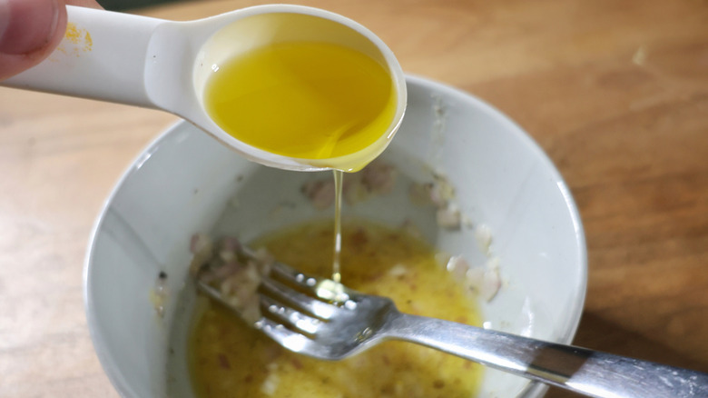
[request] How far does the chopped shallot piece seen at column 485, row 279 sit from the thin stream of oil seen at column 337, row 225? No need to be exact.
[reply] 4 cm
